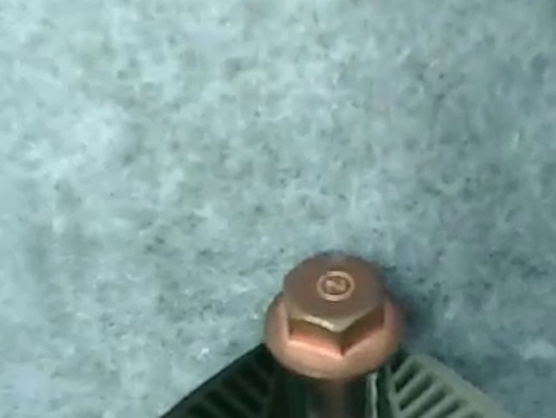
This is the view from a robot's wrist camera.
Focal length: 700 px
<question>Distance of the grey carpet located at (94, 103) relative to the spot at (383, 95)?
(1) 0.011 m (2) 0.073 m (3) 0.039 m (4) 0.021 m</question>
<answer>3</answer>
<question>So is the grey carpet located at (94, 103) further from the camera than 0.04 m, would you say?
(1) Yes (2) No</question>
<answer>1</answer>
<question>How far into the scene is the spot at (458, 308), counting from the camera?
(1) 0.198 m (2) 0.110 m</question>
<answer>2</answer>
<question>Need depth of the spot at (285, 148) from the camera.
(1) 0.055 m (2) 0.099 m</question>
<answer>2</answer>
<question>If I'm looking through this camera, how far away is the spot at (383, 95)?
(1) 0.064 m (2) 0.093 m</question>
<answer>2</answer>
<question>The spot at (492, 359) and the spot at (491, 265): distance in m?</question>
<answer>0.020 m</answer>
